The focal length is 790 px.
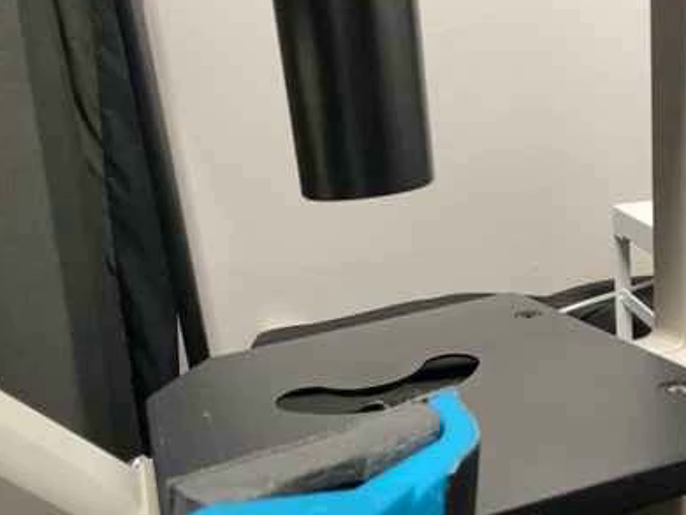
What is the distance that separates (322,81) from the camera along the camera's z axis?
246 mm

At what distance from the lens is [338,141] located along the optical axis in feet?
0.815

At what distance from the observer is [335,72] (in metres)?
0.244

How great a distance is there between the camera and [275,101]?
1007 millimetres

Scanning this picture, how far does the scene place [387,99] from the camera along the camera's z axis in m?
0.245

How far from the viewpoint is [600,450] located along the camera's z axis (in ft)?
0.741

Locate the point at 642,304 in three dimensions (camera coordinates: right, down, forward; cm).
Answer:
(23.0, 3.7, 60.6)

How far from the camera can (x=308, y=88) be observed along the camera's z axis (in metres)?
0.249

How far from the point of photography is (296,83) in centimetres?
25.3

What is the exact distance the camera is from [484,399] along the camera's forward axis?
26.7 cm
